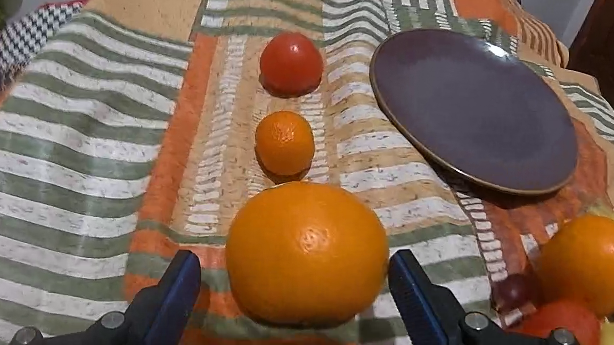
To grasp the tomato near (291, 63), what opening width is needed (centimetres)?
The tomato near (291, 63): about 4.9 centimetres.
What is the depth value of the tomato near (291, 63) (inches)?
The tomato near (291, 63) sits about 8.9 inches away.
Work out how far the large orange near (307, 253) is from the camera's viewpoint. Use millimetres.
Around 105 millimetres.
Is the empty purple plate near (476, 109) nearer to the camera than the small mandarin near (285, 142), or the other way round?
The small mandarin is closest.
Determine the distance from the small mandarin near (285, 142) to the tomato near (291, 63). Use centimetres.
The distance is about 8.0 centimetres.
